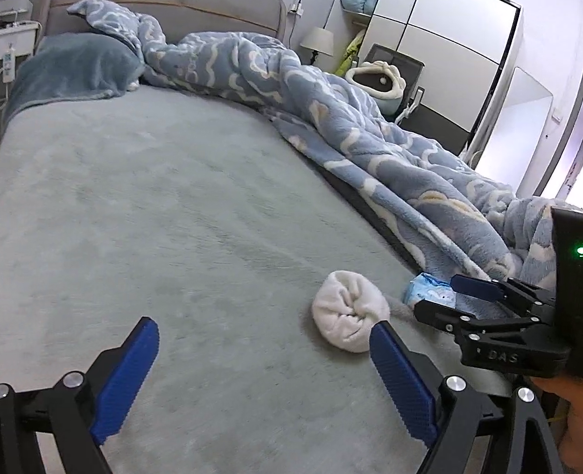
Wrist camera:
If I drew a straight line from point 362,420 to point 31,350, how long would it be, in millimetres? 244 mm
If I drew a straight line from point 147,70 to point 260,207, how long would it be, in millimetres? 716 mm
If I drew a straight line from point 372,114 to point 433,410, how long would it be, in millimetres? 1412 mm
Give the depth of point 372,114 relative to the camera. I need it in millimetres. 1270 mm
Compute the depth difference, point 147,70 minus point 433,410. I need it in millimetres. 636 mm
